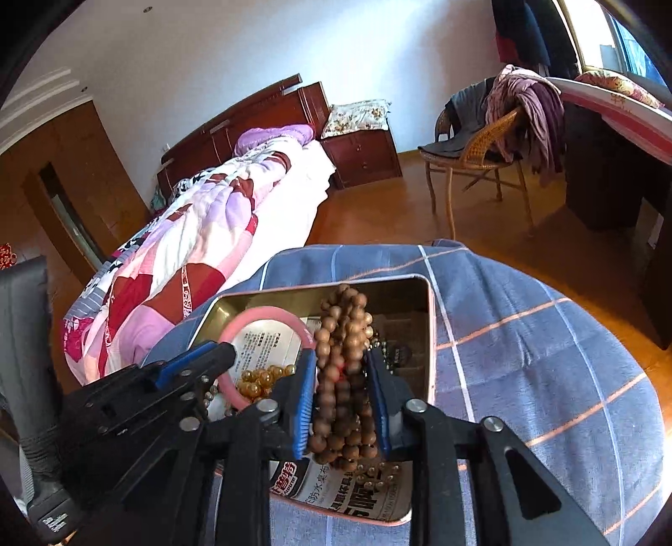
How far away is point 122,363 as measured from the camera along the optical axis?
18.17 inches

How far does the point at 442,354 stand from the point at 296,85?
2.313 meters

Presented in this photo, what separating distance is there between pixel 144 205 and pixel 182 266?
3194 millimetres

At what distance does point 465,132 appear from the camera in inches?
37.22

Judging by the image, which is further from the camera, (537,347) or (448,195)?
(448,195)

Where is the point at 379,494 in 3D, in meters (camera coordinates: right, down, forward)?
(0.023, 0.119, 0.113)

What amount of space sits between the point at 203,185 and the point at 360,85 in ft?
4.829

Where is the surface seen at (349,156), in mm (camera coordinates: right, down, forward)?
(79, -1003, 1776)

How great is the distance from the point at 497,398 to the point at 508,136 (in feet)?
3.173

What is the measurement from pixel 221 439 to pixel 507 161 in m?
1.106

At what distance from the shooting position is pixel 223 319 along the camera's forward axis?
0.242 meters

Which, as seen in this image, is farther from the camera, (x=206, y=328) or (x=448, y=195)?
(x=448, y=195)

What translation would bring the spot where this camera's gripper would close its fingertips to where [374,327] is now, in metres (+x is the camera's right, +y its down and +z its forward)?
(0.027, -0.006, 0.073)

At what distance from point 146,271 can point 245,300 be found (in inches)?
28.83

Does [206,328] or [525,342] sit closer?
[525,342]

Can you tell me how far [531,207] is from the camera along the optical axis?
3.588 ft

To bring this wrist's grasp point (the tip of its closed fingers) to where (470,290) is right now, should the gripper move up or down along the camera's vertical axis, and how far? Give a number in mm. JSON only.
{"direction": "up", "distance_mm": 36}

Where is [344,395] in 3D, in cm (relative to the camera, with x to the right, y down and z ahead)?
(0.3, 4.6, 10.7)

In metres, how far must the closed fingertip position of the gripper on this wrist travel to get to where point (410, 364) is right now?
0.065

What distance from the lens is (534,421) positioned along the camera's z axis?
106mm

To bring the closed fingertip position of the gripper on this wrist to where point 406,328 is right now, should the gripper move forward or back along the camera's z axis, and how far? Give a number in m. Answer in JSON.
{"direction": "forward", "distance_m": 0.060}

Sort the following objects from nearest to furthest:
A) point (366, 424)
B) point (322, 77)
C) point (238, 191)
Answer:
point (366, 424)
point (238, 191)
point (322, 77)

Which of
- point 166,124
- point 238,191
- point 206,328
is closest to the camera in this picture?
point 206,328

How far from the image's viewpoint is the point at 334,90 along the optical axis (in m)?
1.677

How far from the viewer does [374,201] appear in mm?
1672

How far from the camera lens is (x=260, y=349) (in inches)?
9.08

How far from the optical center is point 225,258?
26.72 inches
